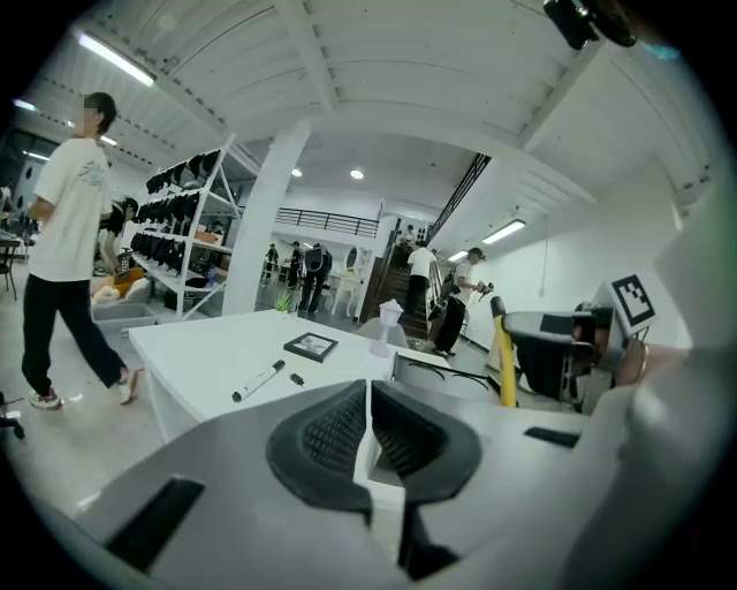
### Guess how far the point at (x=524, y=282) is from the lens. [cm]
251

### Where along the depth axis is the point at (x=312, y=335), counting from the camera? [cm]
56

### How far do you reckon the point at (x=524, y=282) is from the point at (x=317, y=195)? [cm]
821

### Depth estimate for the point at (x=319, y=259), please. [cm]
281

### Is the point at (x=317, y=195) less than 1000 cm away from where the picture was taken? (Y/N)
Y.

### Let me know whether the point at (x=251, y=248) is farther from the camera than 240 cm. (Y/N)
N.

